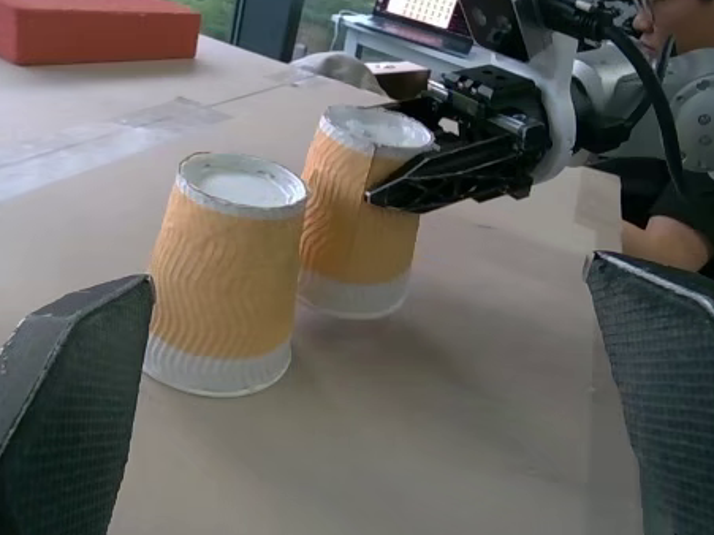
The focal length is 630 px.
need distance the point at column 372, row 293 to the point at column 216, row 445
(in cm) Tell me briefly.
approx 12.2 cm

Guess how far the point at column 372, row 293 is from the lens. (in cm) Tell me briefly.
Close to 32.4 cm.

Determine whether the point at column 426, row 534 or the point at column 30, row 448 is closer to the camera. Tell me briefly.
Looks like the point at column 30, row 448.

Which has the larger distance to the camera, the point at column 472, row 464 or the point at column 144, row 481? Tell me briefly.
The point at column 472, row 464 is deeper.

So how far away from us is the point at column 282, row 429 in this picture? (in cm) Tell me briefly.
25.0 cm or so.

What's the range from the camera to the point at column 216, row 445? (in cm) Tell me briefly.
Depth: 23.3 cm.

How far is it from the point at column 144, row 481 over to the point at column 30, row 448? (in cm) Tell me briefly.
Around 16.7 cm.

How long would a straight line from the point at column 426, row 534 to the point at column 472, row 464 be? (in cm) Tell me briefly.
My estimate is 4.7 cm.

